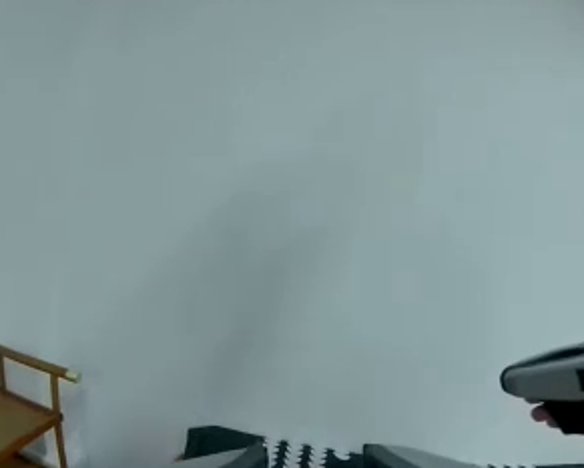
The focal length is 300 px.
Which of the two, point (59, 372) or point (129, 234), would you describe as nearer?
point (59, 372)

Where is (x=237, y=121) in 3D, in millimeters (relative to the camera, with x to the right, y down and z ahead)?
(-153, -319, 861)

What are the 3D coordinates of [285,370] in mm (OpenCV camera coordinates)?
(-21, 368, 768)

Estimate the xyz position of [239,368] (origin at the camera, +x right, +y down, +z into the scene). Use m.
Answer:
(-0.151, 0.366, 0.779)

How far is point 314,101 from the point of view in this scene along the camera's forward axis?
0.851 meters

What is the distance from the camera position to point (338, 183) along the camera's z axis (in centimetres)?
81.9

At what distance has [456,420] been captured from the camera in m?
0.708

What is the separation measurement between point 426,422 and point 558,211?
78.3 centimetres

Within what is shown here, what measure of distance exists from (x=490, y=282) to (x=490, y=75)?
25.85 inches

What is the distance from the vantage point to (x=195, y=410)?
775mm

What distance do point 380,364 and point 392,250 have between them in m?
0.318

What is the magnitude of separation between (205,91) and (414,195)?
2.188 ft

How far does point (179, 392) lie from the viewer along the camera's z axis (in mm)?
786

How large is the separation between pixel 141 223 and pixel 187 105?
36.7cm

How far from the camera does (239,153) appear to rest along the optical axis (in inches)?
33.42

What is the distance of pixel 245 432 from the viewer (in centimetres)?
74.9

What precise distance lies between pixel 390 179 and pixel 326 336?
1.513 feet

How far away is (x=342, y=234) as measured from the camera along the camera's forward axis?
802 millimetres

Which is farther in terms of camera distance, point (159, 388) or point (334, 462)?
point (159, 388)

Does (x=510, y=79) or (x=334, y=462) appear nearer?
(x=334, y=462)

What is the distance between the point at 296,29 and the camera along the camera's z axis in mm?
885
